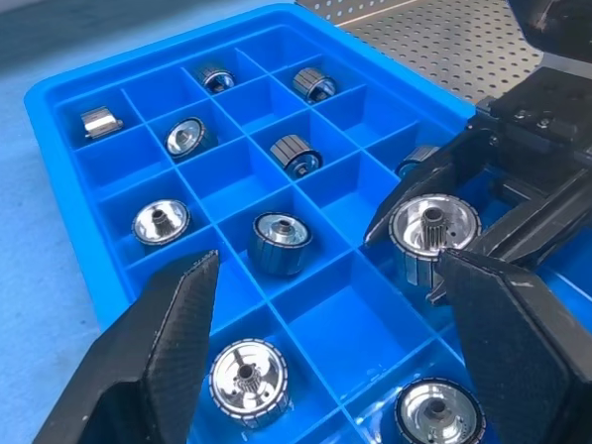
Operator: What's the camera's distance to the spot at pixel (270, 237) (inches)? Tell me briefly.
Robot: 8 inches, roughly.
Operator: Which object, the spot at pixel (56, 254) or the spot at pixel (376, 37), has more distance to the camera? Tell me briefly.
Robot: The farther one is the spot at pixel (376, 37).
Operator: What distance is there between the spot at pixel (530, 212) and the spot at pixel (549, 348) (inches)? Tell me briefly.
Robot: Straight line: 4 inches.
